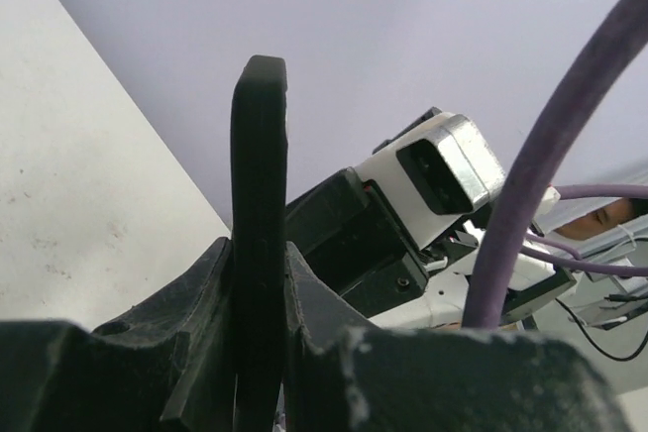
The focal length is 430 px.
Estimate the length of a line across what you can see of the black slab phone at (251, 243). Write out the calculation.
True size ~ 1.1 cm
Edges: (232, 243), (284, 243)
Size in the image = 284 - 232 = 52 px
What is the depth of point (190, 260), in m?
0.648
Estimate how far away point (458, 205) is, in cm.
20.7
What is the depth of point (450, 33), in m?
0.695
